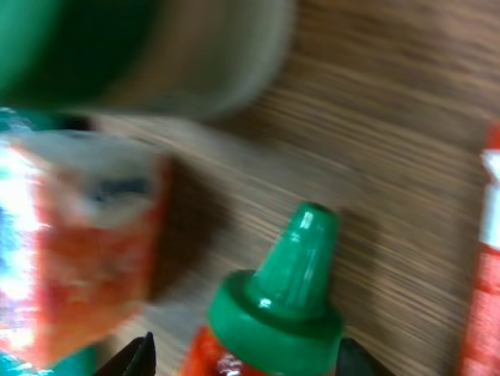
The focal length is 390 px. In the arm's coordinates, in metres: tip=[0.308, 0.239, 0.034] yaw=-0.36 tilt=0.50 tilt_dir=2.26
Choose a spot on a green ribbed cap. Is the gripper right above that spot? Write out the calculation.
Green ribbed cap: at (274, 317)
Spot straight below the gripper: (258, 341)
Gap right in the picture ~ 0.002 m
Gap up in the picture ~ 0.005 m
Picture right, in the arm's axes = (cos(yaw), sin(yaw)) = (cos(-0.36), sin(-0.36)) = (0.936, -0.352)
Picture up, in the arm's axes = (-sin(yaw), cos(yaw)) = (0.352, 0.936)
Move = gap right * picture right + gap up * picture up = 0.002 * (0.936, -0.352) + 0.005 * (0.352, 0.936) = (0.004, 0.004) m
Goal = tip + move = (0.308, 0.239) + (0.004, 0.004) = (0.312, 0.243) m
Distance to move = sqrt(0.004**2 + 0.004**2) = 0.006 m
Lined up (within 0.02 m)? 0.006 < 0.02, so yes
